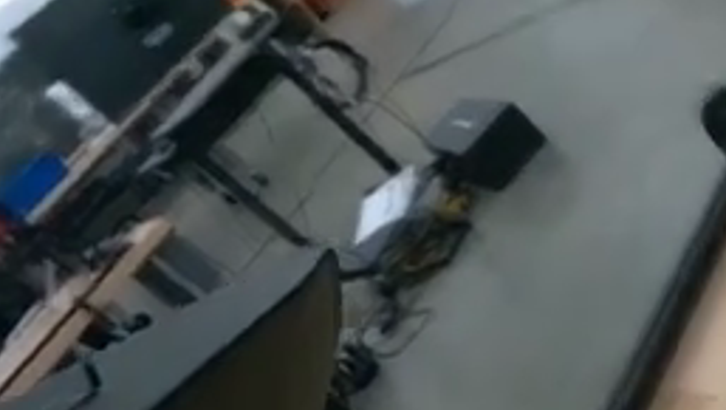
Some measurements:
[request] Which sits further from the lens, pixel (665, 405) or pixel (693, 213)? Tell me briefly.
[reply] Of pixel (693, 213) and pixel (665, 405), the camera is farther from pixel (693, 213).
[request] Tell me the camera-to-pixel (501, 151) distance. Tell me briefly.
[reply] Seen from the camera, pixel (501, 151) lies at a depth of 3.35 m.
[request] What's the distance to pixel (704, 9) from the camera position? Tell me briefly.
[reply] Pixel (704, 9) has a depth from the camera of 3.12 m.
